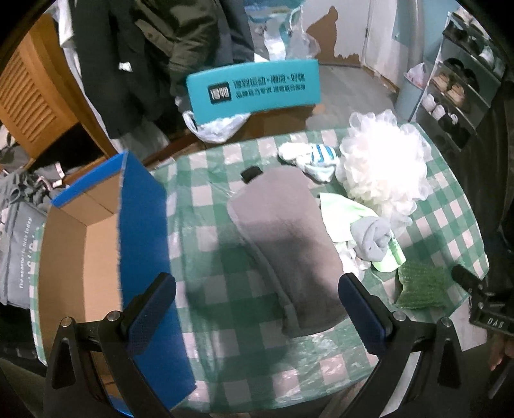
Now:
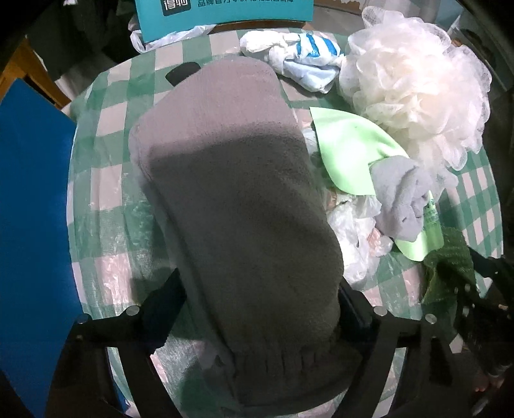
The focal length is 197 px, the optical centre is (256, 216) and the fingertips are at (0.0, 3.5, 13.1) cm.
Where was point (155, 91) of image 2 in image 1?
[229, 180]
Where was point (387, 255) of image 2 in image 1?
[369, 271]
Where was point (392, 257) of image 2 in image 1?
[373, 273]
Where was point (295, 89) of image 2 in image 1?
[311, 180]
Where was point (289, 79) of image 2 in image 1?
[308, 174]
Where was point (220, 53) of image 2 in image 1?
[265, 155]
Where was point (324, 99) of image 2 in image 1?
[328, 184]
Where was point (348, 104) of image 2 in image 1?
[341, 186]
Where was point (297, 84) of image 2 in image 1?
[312, 177]
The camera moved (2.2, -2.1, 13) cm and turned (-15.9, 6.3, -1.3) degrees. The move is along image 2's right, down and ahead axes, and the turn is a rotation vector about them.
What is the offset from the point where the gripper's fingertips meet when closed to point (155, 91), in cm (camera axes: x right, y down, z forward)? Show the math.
Match in image 1: (229, 180)
Lens distortion: too large to triangulate
Depth ~ 13.7 cm
Right of the camera ~ -9.2 cm
Down from the camera ~ -11.5 cm
Offset = (right, down, depth) - fingertips = (-9.2, -11.5, 13.7) - (0.0, 3.5, 13.1) = (-9.2, -15.0, 0.6) cm
Between the fingers? no
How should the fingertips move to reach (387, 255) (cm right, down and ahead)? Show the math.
Match in image 1: (369, 271)
Lens distortion: large, but it mostly cancels out here
Corrected for the turn = (369, 271) rotated by (15.9, -6.3, 1.3) degrees = (338, 216)
Parallax in x = 338 - 387 = -49 px
Pixels from centre = 338 - 256 = 82 px
Depth = (focal length * move right - pixels from centre * move ahead) / parallax = (197 * 2.2 - 82 * 13) / (-49) = (433.4 - 1066) / (-49) = -632.6 / (-49) = 12.9 cm
Right of the camera ~ 10.4 cm
Down from the camera ~ 3.1 cm
Offset = (right, down, depth) - fingertips = (10.4, 3.1, 12.9) - (0.0, 3.5, 13.1) = (10.4, -0.4, -0.2) cm
Between the fingers? no
